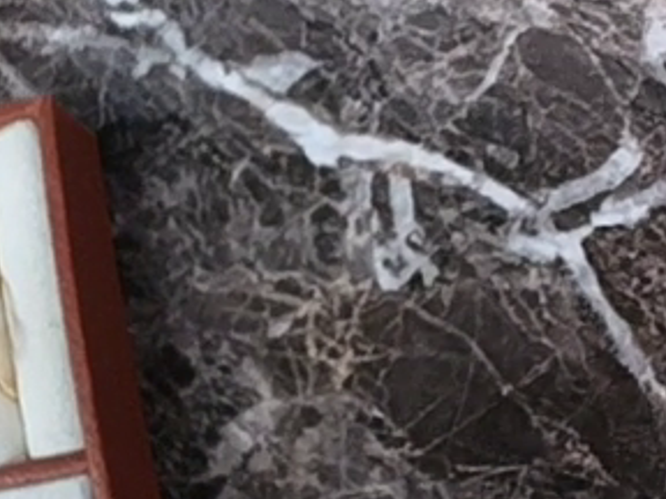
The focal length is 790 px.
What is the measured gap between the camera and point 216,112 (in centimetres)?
14.6

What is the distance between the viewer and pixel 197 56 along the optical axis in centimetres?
14.8

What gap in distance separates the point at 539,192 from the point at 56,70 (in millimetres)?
96

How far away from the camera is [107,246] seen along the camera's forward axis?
13.0cm

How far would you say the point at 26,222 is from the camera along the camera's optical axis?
0.121m

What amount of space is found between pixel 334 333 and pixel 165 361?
3.0cm

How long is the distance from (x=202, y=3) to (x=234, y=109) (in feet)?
0.081

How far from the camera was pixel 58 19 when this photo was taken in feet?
0.503

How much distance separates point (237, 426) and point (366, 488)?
25mm

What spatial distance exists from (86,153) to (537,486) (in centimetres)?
9.5

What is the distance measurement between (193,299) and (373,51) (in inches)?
2.23

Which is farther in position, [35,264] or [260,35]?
[260,35]

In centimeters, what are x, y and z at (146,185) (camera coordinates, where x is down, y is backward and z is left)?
(-1.2, -14.3, 3.4)

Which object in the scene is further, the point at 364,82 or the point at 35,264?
the point at 364,82

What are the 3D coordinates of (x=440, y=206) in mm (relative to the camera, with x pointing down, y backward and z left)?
(-8, -138, -19)

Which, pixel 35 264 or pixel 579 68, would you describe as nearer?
pixel 35 264

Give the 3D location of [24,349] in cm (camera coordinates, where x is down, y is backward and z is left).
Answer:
(1.5, -11.7, 4.8)

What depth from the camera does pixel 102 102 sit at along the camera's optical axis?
14.8 cm

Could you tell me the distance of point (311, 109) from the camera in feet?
0.473

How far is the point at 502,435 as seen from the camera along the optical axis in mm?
129

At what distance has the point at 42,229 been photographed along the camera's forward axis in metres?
0.121
